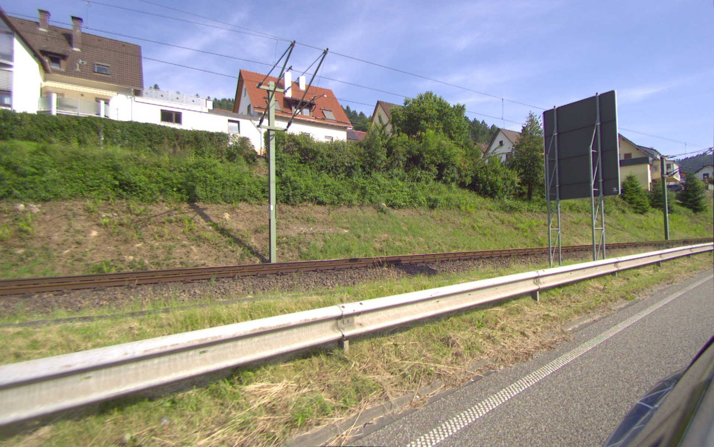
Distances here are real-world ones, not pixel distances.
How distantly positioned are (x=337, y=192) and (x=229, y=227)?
301 inches

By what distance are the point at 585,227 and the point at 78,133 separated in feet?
122

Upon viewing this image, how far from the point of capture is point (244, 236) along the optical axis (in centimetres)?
1740

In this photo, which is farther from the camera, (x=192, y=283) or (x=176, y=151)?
(x=176, y=151)

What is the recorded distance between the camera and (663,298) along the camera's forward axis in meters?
7.33

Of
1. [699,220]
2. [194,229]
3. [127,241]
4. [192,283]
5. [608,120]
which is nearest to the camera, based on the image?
[192,283]

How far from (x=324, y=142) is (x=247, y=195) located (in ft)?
21.3

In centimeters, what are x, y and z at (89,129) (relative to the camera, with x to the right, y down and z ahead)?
(-1388, -458, 1949)

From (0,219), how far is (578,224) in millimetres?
37915

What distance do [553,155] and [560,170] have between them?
0.55m

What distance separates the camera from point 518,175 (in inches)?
1280

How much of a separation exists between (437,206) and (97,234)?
20286 millimetres

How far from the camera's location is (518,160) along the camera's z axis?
33.9 metres

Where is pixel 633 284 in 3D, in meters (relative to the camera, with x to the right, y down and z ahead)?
(5.98, 1.32, 7.86)

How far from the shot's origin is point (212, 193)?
1924 centimetres

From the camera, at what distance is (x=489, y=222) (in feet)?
88.9

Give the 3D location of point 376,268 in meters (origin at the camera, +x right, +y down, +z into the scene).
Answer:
(0.80, 1.54, 12.18)

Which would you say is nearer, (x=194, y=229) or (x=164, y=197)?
(x=194, y=229)

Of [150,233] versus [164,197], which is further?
[164,197]

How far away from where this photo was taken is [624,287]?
743 cm

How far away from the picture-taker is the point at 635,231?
34.7 meters

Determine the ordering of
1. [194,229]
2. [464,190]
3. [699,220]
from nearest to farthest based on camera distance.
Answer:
[194,229], [464,190], [699,220]

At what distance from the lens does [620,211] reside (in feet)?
129
